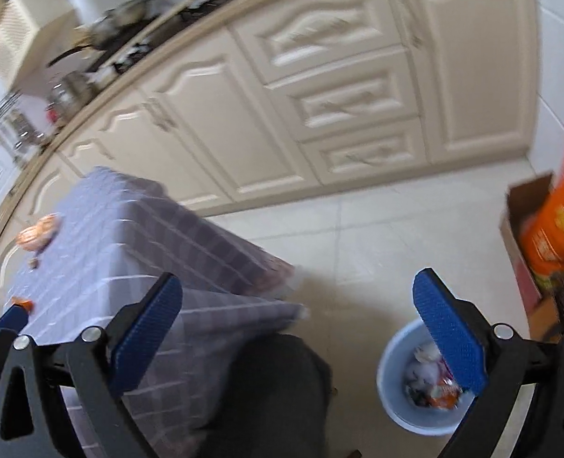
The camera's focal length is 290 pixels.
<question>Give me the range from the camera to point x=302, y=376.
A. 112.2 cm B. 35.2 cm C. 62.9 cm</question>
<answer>B</answer>
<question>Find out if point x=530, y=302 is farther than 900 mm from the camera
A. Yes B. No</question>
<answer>B</answer>
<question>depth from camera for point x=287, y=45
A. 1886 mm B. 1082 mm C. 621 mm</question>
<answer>C</answer>
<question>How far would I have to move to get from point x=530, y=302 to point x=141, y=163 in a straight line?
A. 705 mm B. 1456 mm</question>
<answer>B</answer>
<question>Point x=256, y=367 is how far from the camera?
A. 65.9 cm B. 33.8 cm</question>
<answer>B</answer>
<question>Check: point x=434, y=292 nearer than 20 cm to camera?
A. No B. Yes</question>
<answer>B</answer>
